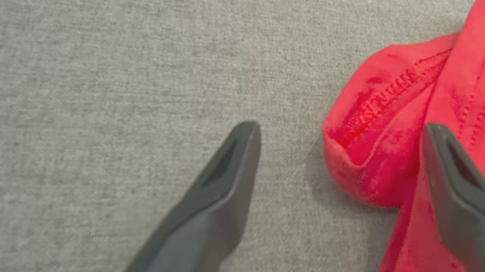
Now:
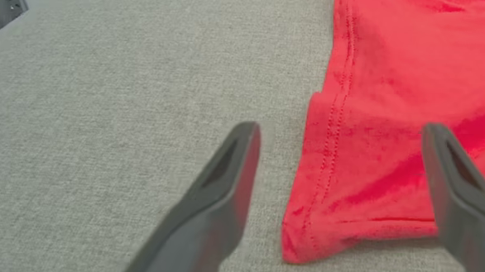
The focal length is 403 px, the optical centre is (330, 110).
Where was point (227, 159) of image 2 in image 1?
on the gripper
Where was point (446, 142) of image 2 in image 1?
on the gripper
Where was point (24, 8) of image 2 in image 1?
out of view
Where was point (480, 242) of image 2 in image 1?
on the gripper
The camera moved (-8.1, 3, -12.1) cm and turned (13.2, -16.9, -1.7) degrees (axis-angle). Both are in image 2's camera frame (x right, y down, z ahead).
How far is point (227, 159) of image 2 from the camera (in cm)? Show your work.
Match in image 1: it moves with the camera, so can't triangulate
Estimated depth: about 9.1 cm
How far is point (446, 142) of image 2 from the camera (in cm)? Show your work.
Match in image 1: it moves with the camera, so can't triangulate
Estimated depth: about 9.5 cm
